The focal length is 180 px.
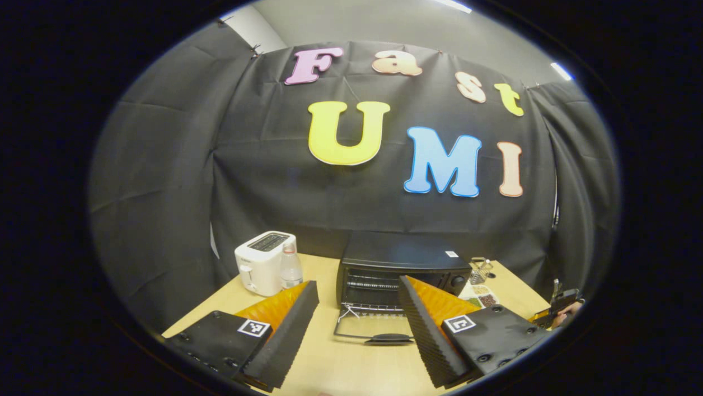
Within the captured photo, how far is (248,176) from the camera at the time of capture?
714 millimetres

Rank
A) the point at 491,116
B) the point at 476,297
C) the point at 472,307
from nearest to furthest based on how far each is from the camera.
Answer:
the point at 472,307 < the point at 476,297 < the point at 491,116

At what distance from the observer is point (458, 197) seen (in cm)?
68.0

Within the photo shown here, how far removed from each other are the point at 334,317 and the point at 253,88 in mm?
1185

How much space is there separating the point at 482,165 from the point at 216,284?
4.806 ft

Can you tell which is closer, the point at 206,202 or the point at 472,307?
the point at 472,307

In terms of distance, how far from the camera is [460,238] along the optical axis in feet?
2.292

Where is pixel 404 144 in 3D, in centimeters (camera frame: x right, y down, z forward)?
(21.7, -24.9, 68.6)

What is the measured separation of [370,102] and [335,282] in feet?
2.747

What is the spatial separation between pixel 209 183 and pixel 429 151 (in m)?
0.992

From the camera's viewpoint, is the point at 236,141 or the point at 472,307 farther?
the point at 236,141

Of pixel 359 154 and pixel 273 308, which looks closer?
pixel 273 308

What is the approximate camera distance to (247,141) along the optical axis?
699mm

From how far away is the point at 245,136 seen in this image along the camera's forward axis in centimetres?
69.5

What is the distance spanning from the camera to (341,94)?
0.699 meters

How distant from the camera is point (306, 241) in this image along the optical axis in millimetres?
762

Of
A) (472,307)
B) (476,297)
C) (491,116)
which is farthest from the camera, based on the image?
(491,116)

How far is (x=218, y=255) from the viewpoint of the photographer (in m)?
0.716

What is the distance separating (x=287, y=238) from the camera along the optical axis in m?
0.571

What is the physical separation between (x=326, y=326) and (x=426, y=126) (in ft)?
2.912

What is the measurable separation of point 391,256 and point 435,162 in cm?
48.5

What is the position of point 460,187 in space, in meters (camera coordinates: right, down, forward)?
(0.474, -0.055, 0.677)

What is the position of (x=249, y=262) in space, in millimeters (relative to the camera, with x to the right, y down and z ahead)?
(-279, 199, 404)
